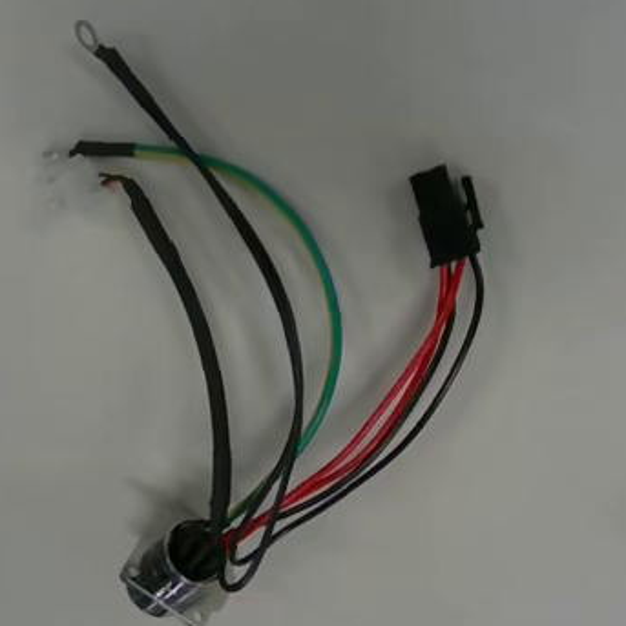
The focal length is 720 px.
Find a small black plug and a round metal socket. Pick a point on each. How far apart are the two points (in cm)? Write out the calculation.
Small black plug: pixel (446, 218), depth ≈ 18.3 cm
Round metal socket: pixel (174, 586), depth ≈ 22.0 cm
Difference across the image ≈ 13.1 cm
Depth difference = 22.0 − 18.3 = 3.7 cm
Distance = √(difference across the image² + depth difference²) = √(13.1² + 3.7²) = 13.6 cm
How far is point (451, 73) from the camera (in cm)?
17.6
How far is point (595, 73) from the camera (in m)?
0.170
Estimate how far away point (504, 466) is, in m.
0.207
